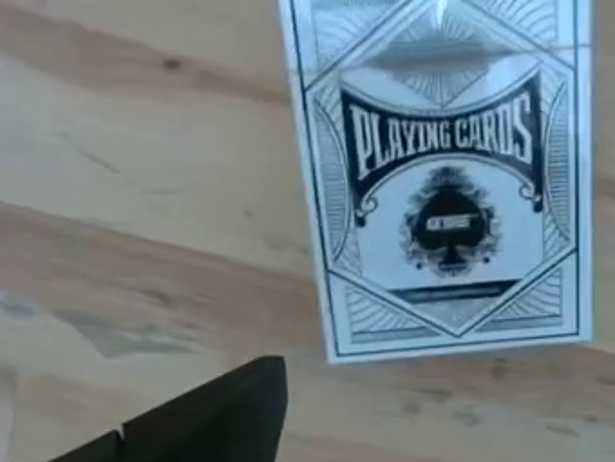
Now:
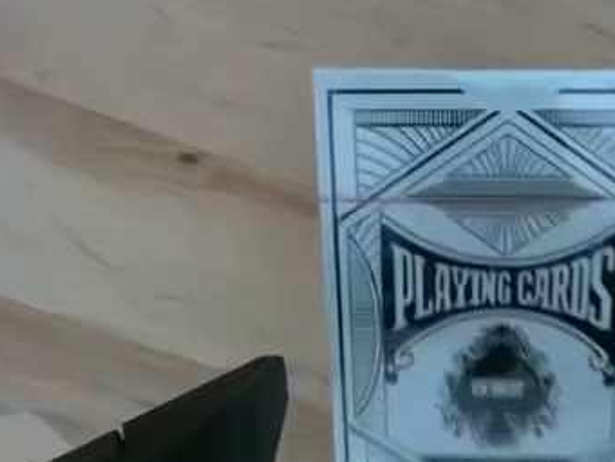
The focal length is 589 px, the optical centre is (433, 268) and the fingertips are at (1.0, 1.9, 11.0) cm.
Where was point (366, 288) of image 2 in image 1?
[333, 146]
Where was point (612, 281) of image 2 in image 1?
[530, 121]
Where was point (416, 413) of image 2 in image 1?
[384, 252]
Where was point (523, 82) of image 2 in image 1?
out of view
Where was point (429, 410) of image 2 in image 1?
[394, 248]
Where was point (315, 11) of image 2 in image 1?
out of view
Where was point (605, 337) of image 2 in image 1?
[529, 170]
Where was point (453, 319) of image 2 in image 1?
[406, 166]
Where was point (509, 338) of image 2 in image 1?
[453, 178]
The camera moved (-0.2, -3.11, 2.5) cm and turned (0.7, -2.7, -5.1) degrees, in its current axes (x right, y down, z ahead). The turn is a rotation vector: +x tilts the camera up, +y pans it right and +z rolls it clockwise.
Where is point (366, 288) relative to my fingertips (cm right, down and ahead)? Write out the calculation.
Same point in image 1: (333, 146)
Lens distortion: small
Without the rotation = (333, 146) rotated by (-0.7, 2.7, 5.1) degrees = (372, 147)
Disparity in y = 147 − 288 = -141 px
Pixels from centre = 147 − 268 = -121 px
Depth = (focal length × move down − pixels from centre × move ahead) / disparity = (589 × (-3.11) − (-121) × 2.5) / (-141) = (-1831.79 − (-302.5)) / (-141) = -1529.29 / (-141) = 10.8 cm
Right of the camera = (x − centre x) × depth / focal length = (366 − 433) × 10.8 / 589 = -1.2 cm
Down from the camera = (y − centre y) × depth / focal length = (288 − 268) × 10.8 / 589 = 0.4 cm
Offset = (right, down, depth) − fingertips = (-1.2, 0.4, 10.8) − (1.0, 1.9, 11.0) = (-2.2, -1.5, -0.2) cm
If I closed now, would that point be between the fingertips? maybe
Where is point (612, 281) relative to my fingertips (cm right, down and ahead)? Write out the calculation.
Same point in image 1: (530, 121)
Lens distortion: small
Without the rotation = (530, 121) rotated by (-0.7, 2.7, 5.1) degrees = (571, 138)
Disparity in y = 138 − 281 = -143 px
Pixels from centre = 138 − 268 = -130 px
Depth = (focal length × move down − pixels from centre × move ahead) / disparity = (589 × (-3.11) − (-130) × 2.5) / (-143) = (-1831.79 − (-325)) / (-143) = -1506.79 / (-143) = 10.5 cm
Right of the camera = (x − centre x) × depth / focal length = (612 − 433) × 10.5 / 589 = 3.2 cm
Down from the camera = (y − centre y) × depth / focal length = (281 − 268) × 10.5 / 589 = 0.2 cm
Offset = (right, down, depth) − fingertips = (3.2, 0.2, 10.5) − (1.0, 1.9, 11.0) = (2.2, -1.7, -0.5) cm
If I closed now, would that point be between the fingertips? maybe
